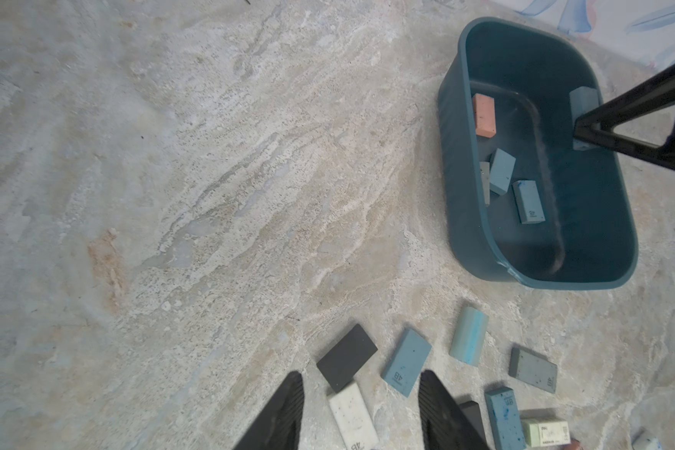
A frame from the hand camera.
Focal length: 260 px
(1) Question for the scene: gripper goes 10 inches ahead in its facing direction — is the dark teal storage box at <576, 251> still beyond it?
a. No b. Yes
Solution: a. No
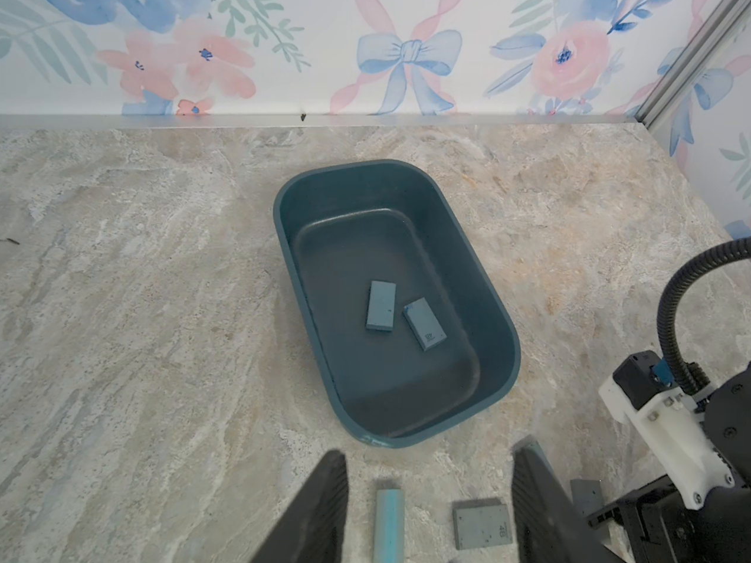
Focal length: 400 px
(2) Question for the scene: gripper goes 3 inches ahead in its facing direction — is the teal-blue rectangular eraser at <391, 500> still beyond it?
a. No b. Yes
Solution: b. Yes
